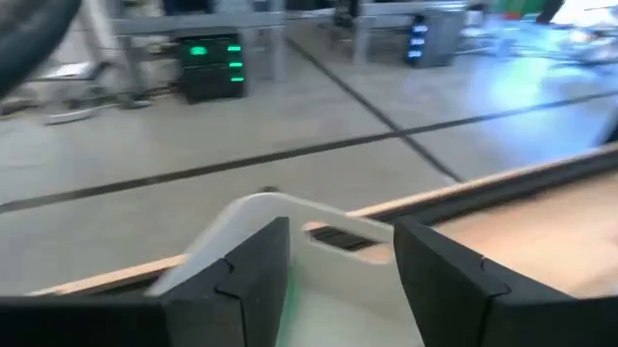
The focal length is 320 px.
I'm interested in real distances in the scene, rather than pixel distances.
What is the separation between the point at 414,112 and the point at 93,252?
2.247 m

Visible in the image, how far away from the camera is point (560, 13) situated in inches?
144.84

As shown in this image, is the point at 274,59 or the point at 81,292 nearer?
the point at 81,292

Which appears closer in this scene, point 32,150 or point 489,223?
point 489,223

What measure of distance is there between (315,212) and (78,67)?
11.288 feet

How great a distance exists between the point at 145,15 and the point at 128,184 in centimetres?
151.9

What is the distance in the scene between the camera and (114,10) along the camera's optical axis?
246.0 cm

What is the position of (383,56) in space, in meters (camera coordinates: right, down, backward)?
(0.860, -1.342, -3.695)

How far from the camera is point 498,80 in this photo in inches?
121.78

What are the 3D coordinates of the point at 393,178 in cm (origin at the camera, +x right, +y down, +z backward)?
(48.2, 3.2, -182.4)

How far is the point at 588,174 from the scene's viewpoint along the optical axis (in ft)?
1.219

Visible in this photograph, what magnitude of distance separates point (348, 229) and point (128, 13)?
3058mm

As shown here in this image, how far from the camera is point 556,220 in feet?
1.040

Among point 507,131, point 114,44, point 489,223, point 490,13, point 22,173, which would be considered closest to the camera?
point 489,223

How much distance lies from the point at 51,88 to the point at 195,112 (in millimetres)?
1299

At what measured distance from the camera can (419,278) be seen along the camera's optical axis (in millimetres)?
86

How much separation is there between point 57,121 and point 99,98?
1.289 feet

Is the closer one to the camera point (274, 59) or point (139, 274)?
point (139, 274)

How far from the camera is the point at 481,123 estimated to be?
7.811 feet

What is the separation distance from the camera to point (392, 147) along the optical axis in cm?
210.6

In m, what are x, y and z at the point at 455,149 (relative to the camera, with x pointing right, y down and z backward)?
(0.955, -0.159, -2.079)

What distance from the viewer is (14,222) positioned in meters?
1.521

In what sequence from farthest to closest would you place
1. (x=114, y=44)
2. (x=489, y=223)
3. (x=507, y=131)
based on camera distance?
(x=114, y=44), (x=507, y=131), (x=489, y=223)
